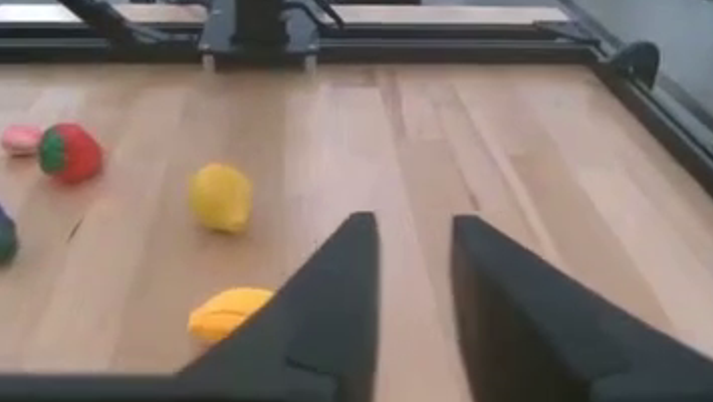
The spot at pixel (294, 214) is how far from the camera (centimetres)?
47.9
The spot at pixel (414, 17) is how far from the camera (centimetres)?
83.5
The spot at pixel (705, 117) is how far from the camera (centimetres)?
249.6
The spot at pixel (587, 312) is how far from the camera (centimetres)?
7.3
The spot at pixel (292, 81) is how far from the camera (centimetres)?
66.6
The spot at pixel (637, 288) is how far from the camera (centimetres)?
43.2
